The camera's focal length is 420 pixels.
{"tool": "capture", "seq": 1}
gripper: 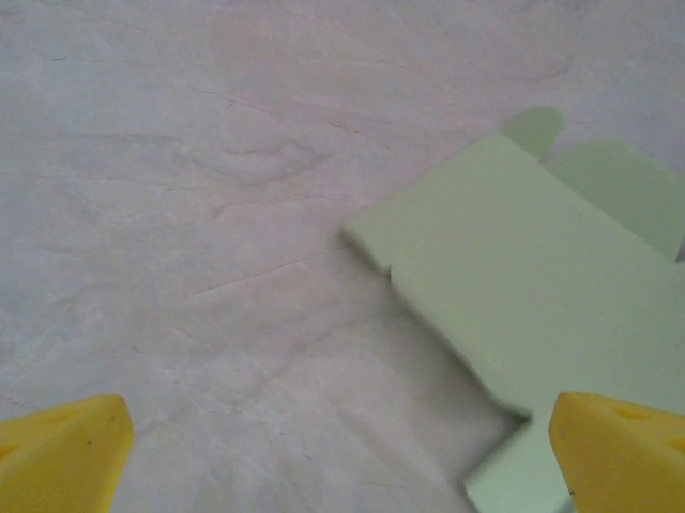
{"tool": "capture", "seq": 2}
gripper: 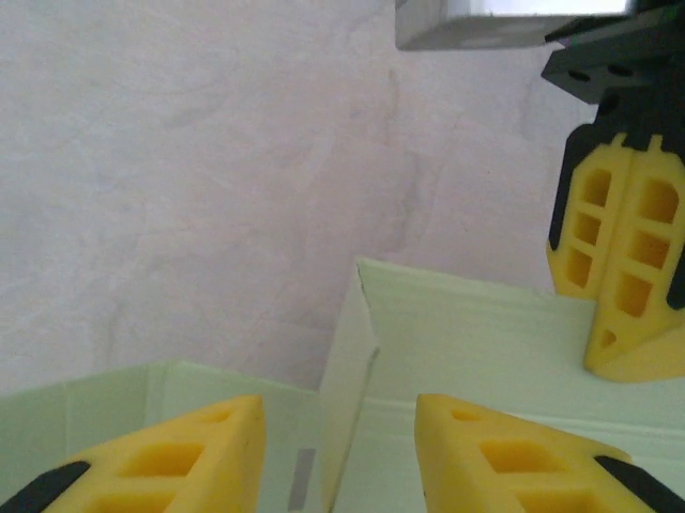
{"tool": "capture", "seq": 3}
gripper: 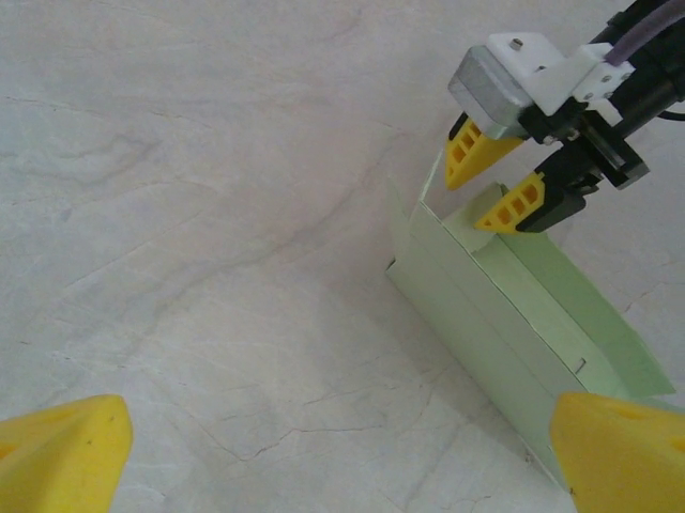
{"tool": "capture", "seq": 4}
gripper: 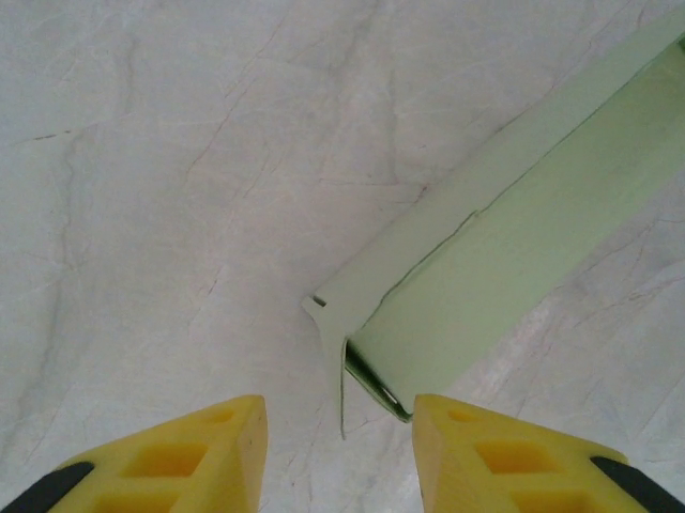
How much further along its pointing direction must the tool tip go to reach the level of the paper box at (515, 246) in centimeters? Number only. 14.6
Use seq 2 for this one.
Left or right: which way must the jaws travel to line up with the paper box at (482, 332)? right
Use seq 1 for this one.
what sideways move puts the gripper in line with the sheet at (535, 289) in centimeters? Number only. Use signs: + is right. 11.7
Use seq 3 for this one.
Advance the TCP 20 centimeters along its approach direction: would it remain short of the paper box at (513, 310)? No.
